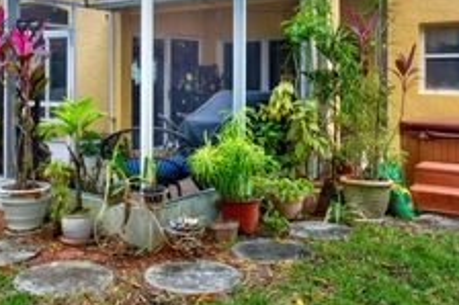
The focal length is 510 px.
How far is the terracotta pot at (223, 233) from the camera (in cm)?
531.2
